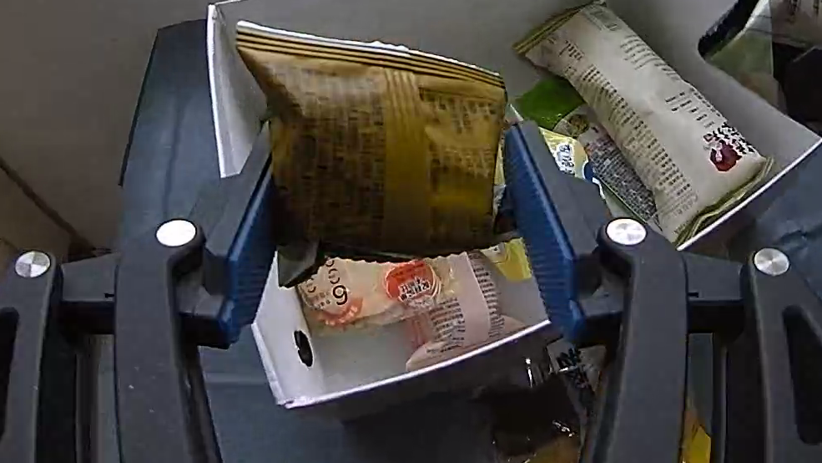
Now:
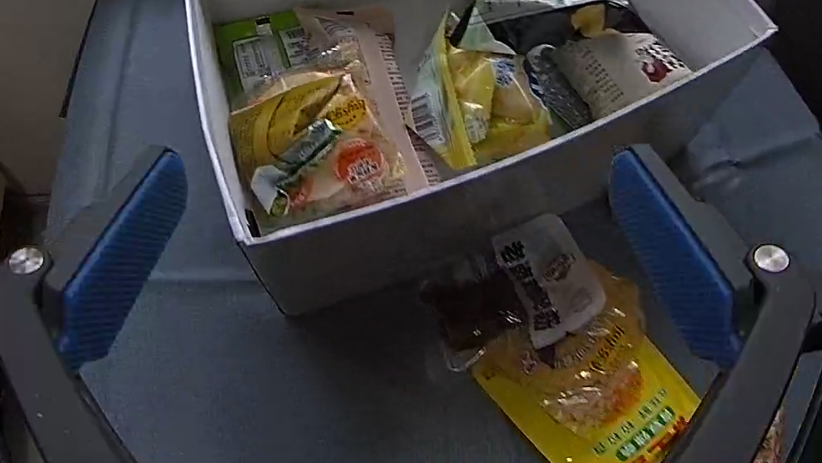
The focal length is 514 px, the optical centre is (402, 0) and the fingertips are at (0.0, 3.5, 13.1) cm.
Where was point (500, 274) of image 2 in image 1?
[555, 380]
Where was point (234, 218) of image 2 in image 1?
[274, 383]
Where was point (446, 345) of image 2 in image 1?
[497, 450]
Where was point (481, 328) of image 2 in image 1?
[532, 435]
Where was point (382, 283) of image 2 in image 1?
[435, 392]
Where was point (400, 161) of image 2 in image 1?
[452, 278]
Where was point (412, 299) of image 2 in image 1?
[466, 405]
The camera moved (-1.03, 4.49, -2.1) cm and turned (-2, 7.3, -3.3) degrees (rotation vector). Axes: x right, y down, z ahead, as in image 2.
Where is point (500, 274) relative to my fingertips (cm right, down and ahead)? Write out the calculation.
Match in image 1: (555, 380)
Lens distortion: too large to triangulate
Depth by eye ≈ 22.5 cm
Right of the camera ≈ 4.8 cm
Down from the camera ≈ 13.5 cm
From the fingertips = (right, down, depth) - fingertips = (4.8, 13.5, 22.5) - (0.0, 3.5, 13.1) = (4.8, 10.0, 9.4) cm
Between the fingers? no
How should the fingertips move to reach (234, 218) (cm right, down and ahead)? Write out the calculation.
Match in image 1: (274, 383)
Lens distortion: too large to triangulate
Depth by eye ≈ 14.6 cm
Right of the camera ≈ -5.3 cm
Down from the camera ≈ 6.9 cm
From the fingertips = (right, down, depth) - fingertips = (-5.3, 6.9, 14.6) - (0.0, 3.5, 13.1) = (-5.3, 3.4, 1.5) cm
Between the fingers? no
